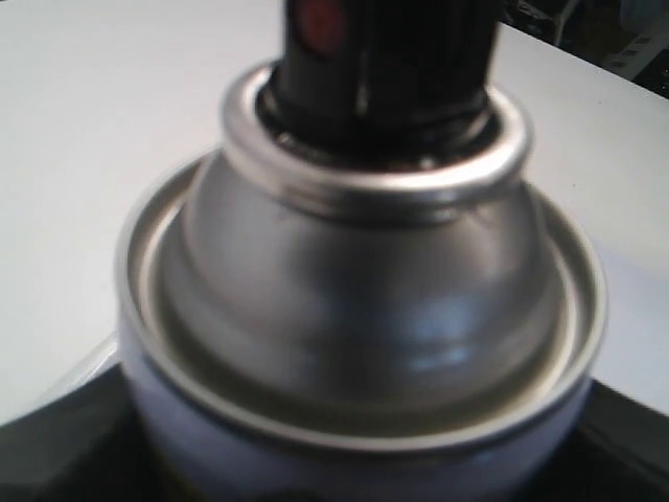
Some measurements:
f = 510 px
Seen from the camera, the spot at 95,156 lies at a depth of 26.2 cm.
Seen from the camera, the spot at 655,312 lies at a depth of 29.7 cm.
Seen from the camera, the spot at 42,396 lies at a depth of 17.1 cm.
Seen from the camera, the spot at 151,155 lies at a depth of 27.4 cm.
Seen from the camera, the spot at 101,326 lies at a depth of 19.6 cm.
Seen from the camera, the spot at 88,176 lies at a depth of 25.1 cm.
